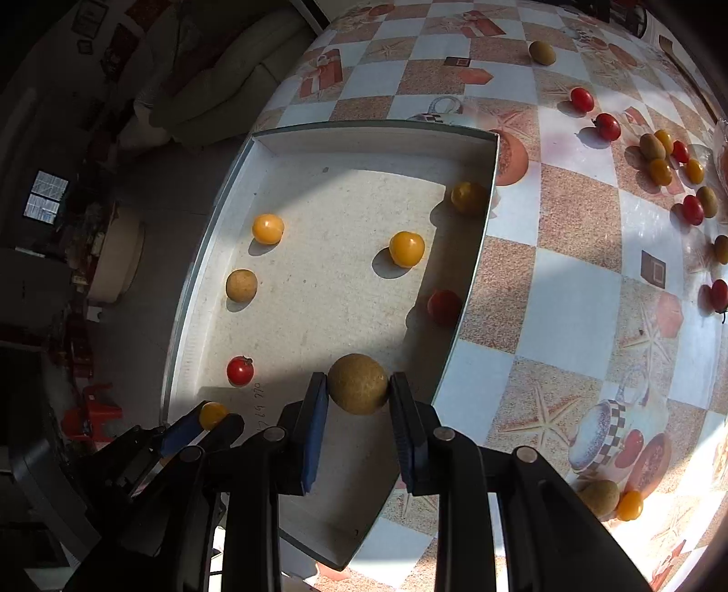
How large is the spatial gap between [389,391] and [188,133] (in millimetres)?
1593

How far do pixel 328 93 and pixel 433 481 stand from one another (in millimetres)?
329

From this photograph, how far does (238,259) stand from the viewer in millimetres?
232

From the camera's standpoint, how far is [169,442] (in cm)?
14.8

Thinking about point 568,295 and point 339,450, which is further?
point 339,450

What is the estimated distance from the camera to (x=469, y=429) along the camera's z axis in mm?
143

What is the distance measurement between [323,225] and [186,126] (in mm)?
1410

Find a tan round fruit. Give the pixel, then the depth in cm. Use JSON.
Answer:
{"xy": [358, 384], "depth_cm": 10.8}

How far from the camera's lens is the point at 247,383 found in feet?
0.68

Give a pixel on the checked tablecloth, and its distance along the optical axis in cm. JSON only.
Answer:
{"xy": [569, 296], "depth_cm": 12.9}

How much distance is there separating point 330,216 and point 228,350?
0.14m

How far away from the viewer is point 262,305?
0.21 meters

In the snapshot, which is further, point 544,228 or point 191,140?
point 191,140

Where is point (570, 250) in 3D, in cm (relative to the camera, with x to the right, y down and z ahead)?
(12.9, -3.6, 13.0)

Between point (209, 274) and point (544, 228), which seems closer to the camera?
point (544, 228)

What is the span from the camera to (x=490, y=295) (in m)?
0.15

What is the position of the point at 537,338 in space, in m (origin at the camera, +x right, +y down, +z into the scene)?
(0.102, 0.016, 0.135)

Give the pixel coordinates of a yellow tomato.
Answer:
[630,505]

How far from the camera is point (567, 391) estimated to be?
122mm

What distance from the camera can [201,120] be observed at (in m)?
0.92
